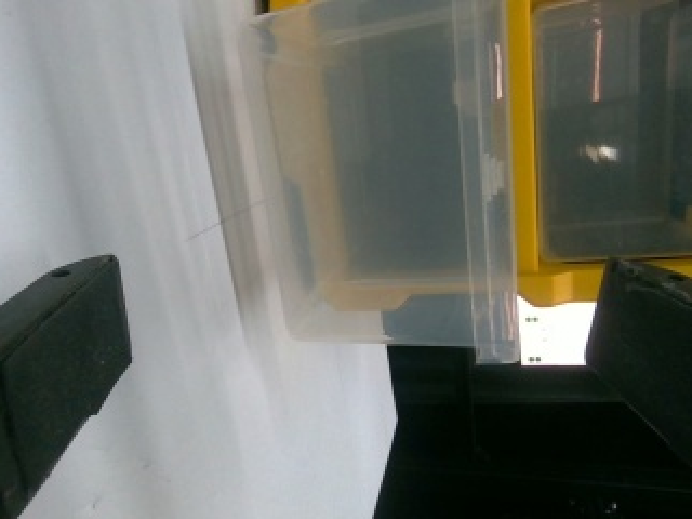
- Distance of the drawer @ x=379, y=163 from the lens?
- 145 mm
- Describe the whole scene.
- Two dark gripper fingers sit at the left and right edges of the view, over a pale surface. Between them, a clear plastic drawer-like container sticks out from a yellow frame, with another clear compartment to its right. The lower right of the scene is mostly black.
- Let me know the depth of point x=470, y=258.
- 136 mm
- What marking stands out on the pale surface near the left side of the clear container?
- A thin, dark line runs across the pale surface toward the container.
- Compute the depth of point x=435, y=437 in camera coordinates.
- 1298 mm
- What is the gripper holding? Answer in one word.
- Nothing
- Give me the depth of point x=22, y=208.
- 98 mm
